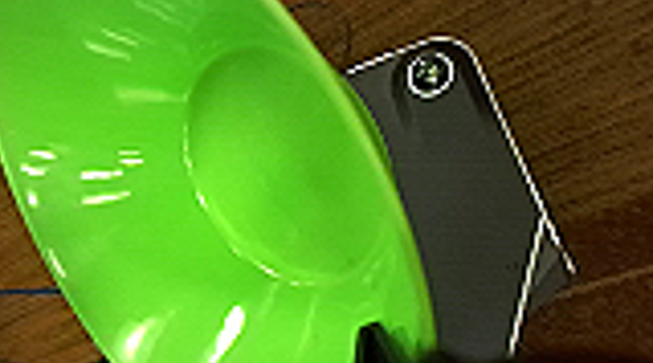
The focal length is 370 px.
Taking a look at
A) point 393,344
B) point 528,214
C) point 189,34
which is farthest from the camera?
point 528,214

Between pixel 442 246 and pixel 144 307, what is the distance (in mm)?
309

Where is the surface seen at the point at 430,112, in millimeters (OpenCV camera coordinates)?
(125, -83, 441)

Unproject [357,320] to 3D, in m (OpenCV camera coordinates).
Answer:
(0.013, 0.058, 0.154)

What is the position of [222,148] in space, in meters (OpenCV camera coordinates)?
(-0.050, -0.016, 0.177)

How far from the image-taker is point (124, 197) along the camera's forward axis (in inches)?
7.14

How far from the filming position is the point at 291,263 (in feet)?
0.590

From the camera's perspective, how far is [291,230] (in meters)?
0.174

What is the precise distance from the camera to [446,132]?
42.9 cm

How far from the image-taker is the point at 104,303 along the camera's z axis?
0.576ft

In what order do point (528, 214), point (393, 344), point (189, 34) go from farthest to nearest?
1. point (528, 214)
2. point (189, 34)
3. point (393, 344)

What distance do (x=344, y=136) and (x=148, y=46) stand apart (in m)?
0.094

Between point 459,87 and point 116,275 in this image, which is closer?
point 116,275

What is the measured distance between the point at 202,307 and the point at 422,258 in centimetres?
30.9

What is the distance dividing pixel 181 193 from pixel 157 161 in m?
0.020

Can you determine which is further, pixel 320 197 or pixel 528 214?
pixel 528 214

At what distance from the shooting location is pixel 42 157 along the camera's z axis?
0.559ft

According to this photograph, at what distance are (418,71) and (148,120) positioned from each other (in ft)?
1.147

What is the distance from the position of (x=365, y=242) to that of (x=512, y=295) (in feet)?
0.919

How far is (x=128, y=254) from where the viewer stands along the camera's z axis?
0.179m

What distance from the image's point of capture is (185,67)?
6.59 inches

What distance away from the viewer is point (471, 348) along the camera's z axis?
365mm
